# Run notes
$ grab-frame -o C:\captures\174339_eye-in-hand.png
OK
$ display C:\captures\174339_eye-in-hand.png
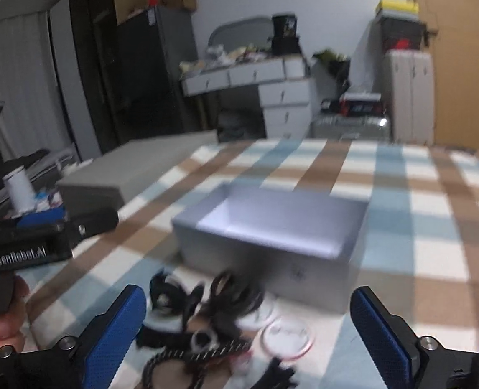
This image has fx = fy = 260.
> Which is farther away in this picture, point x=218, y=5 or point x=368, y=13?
Point x=218, y=5.
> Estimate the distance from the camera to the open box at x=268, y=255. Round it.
20 centimeters.
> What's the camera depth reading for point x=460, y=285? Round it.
17 centimeters.
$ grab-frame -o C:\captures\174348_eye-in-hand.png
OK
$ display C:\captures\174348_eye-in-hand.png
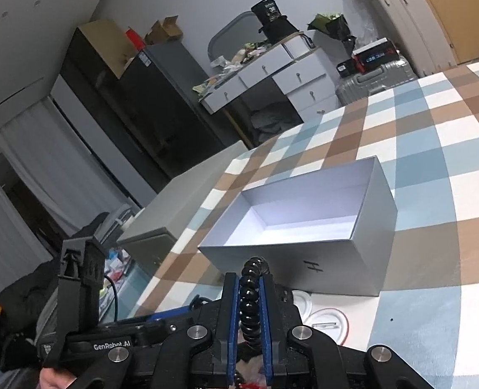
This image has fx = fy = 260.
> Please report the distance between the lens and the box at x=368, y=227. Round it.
16 centimeters.
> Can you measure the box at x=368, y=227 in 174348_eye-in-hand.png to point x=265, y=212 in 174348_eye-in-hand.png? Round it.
18 centimeters.
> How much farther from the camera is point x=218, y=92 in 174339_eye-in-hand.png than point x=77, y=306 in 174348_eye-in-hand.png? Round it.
207 centimeters.
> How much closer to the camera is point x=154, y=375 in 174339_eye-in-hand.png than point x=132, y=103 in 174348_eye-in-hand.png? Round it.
208 centimeters.
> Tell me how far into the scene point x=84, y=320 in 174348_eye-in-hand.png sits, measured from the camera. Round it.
17 centimeters.
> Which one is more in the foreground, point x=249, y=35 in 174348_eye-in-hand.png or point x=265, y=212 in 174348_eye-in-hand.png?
Point x=265, y=212 in 174348_eye-in-hand.png.
